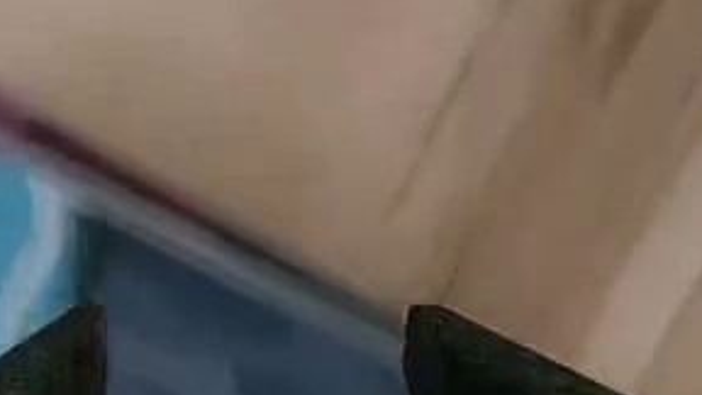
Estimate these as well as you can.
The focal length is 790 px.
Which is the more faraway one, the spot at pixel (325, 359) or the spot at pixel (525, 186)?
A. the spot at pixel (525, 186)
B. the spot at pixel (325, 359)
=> A.
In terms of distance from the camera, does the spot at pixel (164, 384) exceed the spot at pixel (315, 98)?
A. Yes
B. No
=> B.
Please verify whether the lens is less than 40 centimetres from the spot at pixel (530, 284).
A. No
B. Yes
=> B.
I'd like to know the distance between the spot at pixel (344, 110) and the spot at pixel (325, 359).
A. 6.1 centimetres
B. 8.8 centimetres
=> A.
